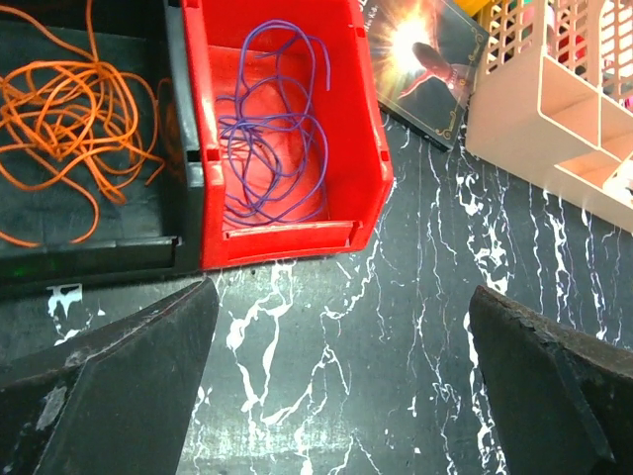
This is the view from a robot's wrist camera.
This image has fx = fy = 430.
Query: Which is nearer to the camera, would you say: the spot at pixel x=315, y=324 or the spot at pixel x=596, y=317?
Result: The spot at pixel x=315, y=324
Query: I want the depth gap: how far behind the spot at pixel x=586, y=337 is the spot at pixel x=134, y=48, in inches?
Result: 8.2 inches
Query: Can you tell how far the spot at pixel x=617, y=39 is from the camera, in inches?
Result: 18.7 inches
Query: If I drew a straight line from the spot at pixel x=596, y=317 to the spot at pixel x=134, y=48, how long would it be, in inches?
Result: 20.6 inches
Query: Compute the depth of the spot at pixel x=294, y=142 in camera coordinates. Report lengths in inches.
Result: 13.4 inches
